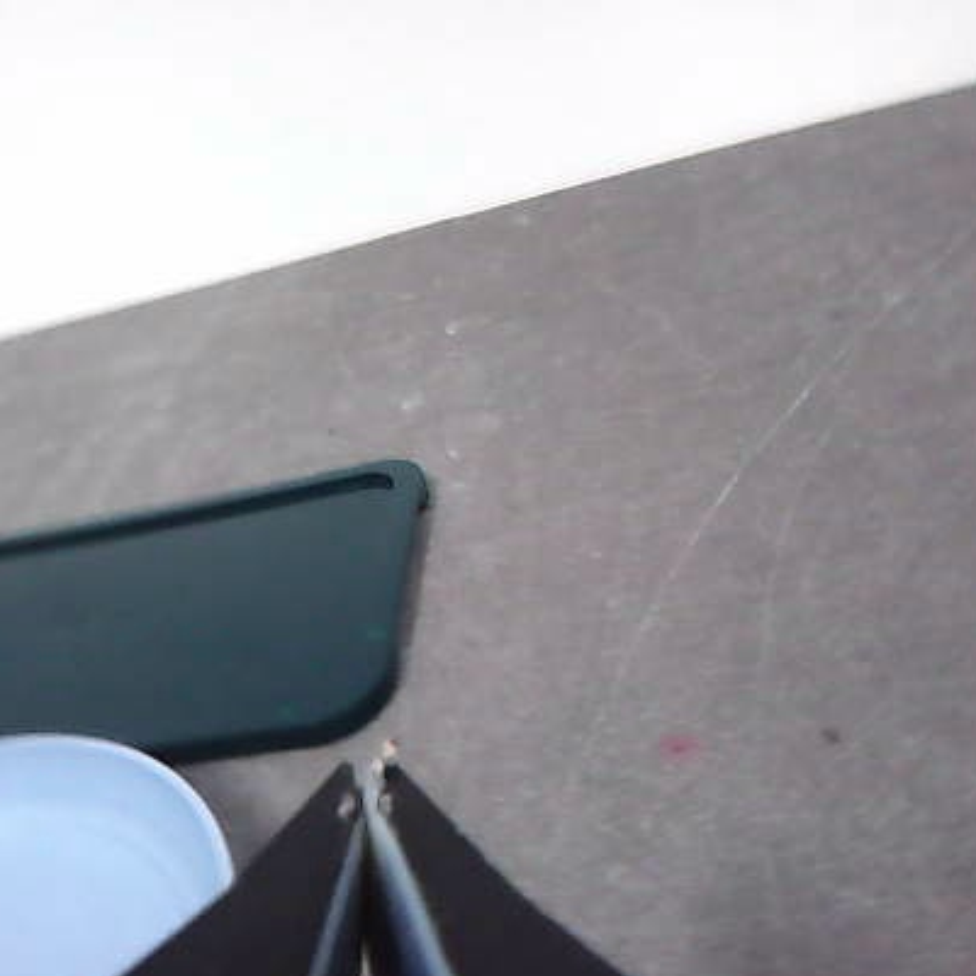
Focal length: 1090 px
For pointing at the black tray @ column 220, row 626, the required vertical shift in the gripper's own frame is down.
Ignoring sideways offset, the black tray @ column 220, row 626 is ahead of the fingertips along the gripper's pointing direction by 26 cm.
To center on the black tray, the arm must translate left.
